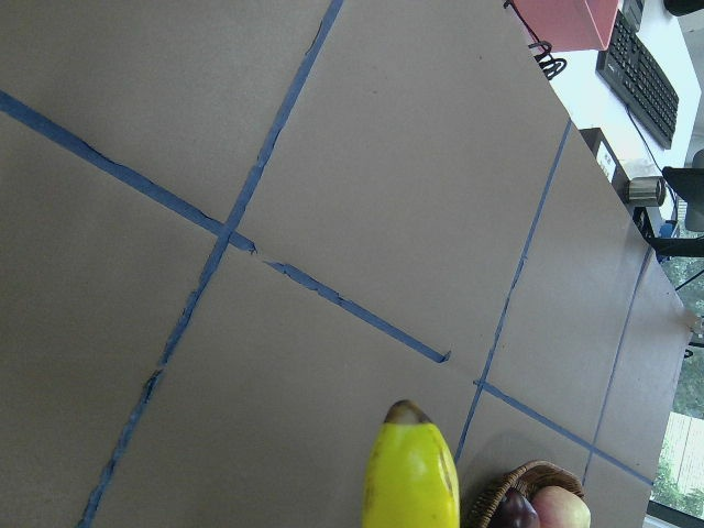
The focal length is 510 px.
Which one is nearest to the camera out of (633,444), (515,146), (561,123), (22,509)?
(22,509)

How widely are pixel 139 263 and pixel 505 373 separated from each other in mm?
492

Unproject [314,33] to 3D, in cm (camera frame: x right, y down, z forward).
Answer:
(-3.2, -19.1, 41.8)

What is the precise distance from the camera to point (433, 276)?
0.55 meters

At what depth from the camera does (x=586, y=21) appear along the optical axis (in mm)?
734

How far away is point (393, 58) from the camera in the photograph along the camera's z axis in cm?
48.1

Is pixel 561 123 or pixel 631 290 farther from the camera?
pixel 631 290

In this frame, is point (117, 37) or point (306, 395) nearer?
point (117, 37)

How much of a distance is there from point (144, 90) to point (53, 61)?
0.05m

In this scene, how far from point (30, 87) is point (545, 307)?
650 millimetres

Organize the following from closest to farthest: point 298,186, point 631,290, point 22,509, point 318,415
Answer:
1. point 22,509
2. point 298,186
3. point 318,415
4. point 631,290

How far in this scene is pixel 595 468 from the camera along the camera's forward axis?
901mm

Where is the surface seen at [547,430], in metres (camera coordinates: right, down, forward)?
(0.290, 0.244, 0.762)

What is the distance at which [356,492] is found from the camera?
0.50 m

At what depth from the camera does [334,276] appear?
1.493ft

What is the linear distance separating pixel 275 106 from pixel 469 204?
271mm

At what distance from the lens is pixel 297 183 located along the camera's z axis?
41.9 cm

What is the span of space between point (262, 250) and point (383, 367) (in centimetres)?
18.6

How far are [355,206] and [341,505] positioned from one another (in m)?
0.28

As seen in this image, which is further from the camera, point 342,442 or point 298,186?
point 342,442

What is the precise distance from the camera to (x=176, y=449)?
1.208 ft

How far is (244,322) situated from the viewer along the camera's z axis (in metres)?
0.40

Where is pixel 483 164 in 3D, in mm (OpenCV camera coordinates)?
(151, -119, 592)
